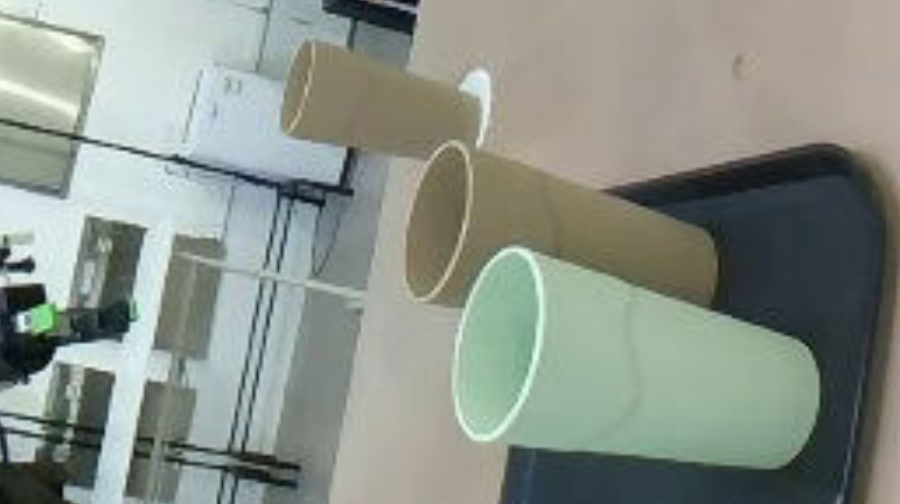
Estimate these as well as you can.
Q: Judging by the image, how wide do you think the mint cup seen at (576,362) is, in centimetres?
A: 7.0 cm
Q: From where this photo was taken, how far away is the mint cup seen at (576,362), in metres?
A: 0.510 m
